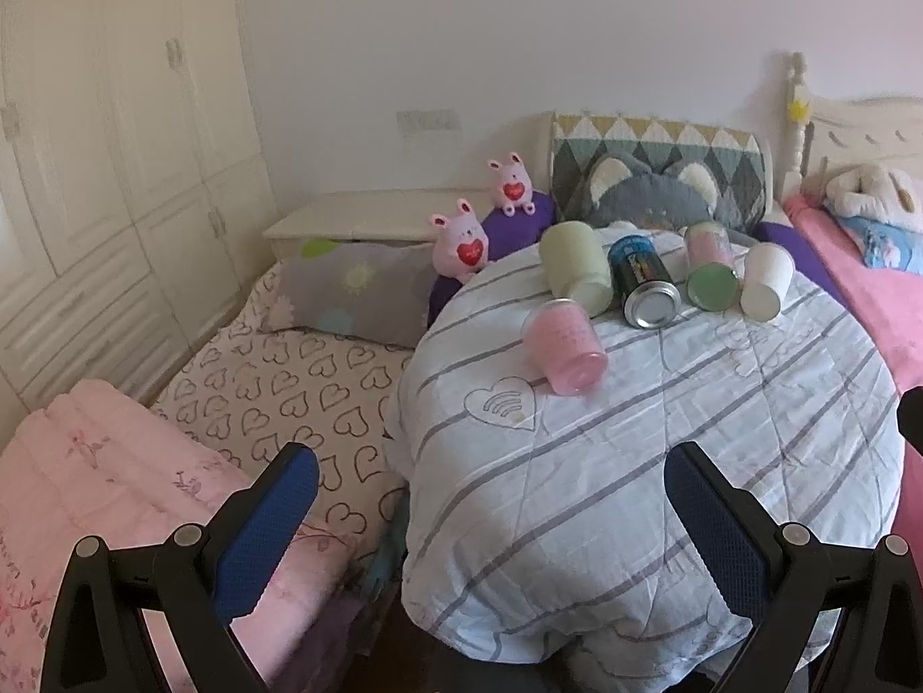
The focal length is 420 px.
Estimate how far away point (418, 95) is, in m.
1.405
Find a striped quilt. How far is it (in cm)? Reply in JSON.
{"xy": [548, 541], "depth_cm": 26.5}
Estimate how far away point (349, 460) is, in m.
0.848
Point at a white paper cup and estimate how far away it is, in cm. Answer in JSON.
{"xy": [770, 266], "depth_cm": 42.1}
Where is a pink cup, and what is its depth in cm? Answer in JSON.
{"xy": [563, 345], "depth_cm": 35.8}
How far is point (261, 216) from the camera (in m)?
1.879
